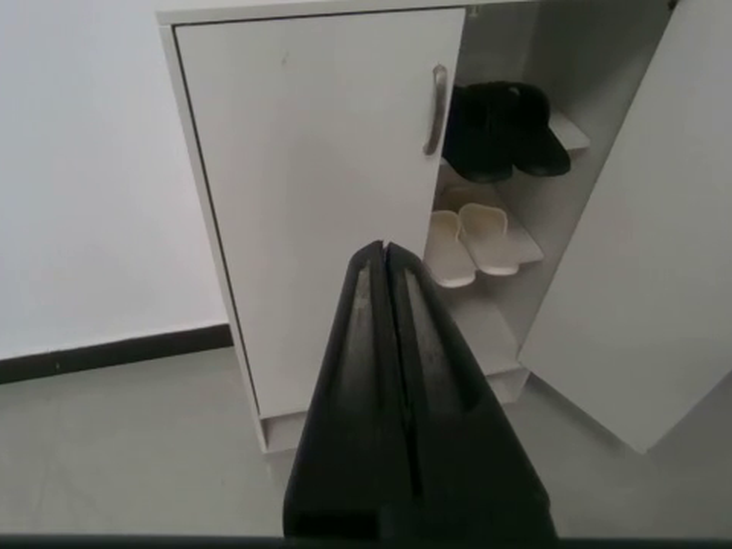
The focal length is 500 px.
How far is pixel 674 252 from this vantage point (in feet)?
1.968

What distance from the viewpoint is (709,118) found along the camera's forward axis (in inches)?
20.21

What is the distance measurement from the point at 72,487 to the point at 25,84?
0.656 meters

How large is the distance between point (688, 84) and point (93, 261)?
861 mm

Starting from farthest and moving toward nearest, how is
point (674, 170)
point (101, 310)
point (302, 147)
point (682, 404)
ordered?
point (101, 310), point (682, 404), point (674, 170), point (302, 147)

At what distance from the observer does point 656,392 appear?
70.8 cm

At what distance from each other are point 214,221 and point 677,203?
50.3 cm

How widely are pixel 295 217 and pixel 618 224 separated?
1.330ft

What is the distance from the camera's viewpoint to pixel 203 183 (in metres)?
0.455

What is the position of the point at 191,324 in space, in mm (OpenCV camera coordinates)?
(-352, 99, 992)

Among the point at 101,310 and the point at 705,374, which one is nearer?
the point at 705,374

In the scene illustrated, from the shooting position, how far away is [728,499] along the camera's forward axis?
93.3cm

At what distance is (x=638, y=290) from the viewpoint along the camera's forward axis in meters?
0.658

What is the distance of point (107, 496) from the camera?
0.837 meters

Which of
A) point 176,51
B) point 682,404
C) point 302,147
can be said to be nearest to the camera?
point 176,51

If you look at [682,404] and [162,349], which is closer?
[682,404]

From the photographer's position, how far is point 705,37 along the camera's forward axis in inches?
19.08

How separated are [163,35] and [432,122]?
0.812ft

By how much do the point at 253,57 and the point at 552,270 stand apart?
56.6 centimetres

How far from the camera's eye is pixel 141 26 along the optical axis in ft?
2.014

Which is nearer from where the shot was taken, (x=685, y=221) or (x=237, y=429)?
(x=685, y=221)

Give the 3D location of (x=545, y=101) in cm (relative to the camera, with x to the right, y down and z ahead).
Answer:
(22.6, -22.0, 65.0)

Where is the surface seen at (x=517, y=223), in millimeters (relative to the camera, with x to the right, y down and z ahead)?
(252, -85, 852)
